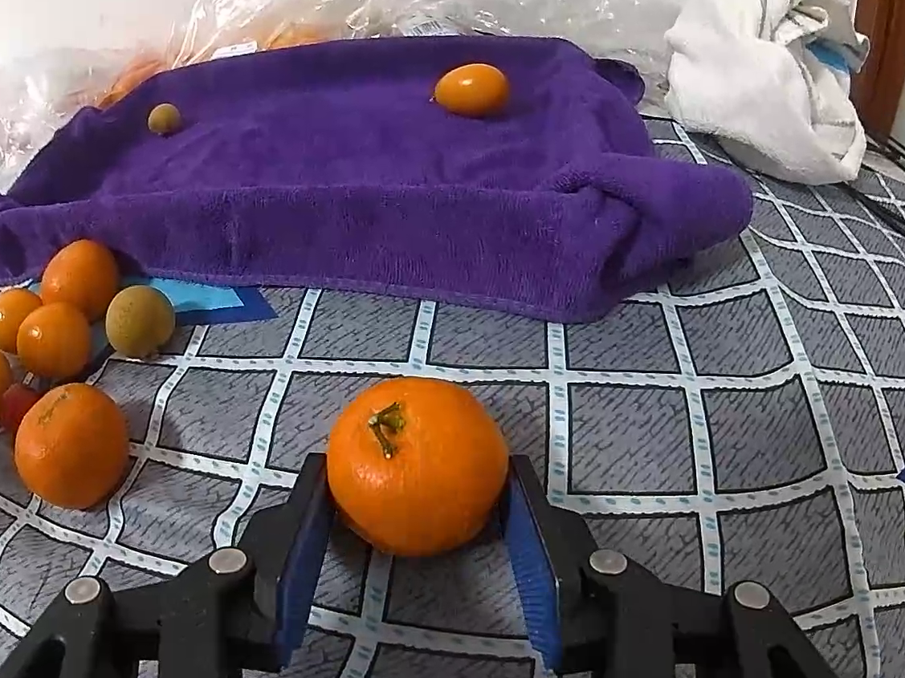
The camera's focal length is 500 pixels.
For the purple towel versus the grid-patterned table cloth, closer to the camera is the grid-patterned table cloth.
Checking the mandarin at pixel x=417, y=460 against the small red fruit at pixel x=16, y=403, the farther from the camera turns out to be the small red fruit.
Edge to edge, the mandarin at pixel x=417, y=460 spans 39 mm.
